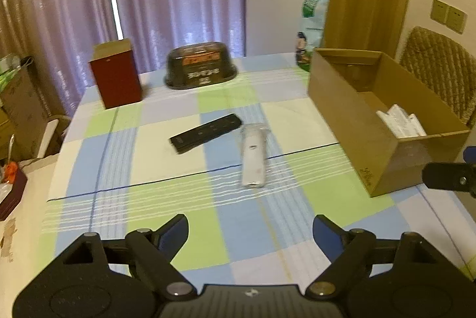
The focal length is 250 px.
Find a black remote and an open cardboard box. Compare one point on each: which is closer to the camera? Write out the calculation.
Black remote: at (205, 133), depth: about 47.6 cm
Open cardboard box: at (350, 120), depth: about 41.6 cm
Depths: 41.6 < 47.6
Closer: open cardboard box
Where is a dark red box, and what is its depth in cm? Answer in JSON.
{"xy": [115, 75], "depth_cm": 50.6}
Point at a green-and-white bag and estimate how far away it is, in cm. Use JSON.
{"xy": [311, 21], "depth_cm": 58.9}
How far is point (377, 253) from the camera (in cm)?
8.5
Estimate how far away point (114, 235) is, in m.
0.33
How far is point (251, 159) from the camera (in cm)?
43.4
